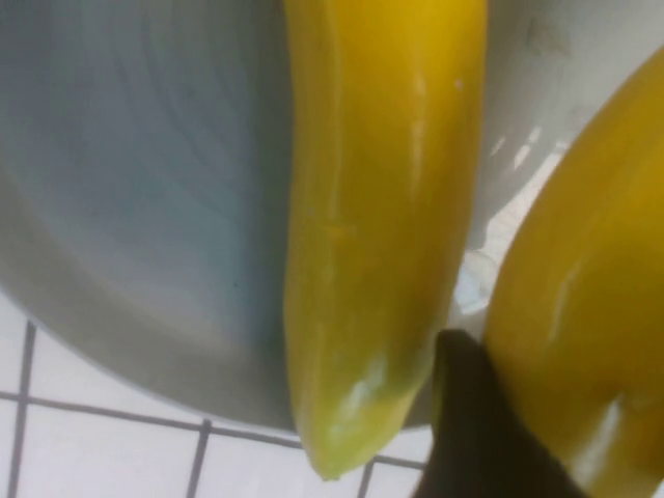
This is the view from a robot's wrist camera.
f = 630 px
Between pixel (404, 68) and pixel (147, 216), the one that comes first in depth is pixel (404, 68).
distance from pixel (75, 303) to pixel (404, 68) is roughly 95 mm
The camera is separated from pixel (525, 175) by 160 mm.
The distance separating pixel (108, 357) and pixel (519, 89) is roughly 118 mm.
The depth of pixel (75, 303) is 152 mm.
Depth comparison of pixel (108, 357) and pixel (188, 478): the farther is pixel (188, 478).
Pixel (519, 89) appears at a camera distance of 153 mm.
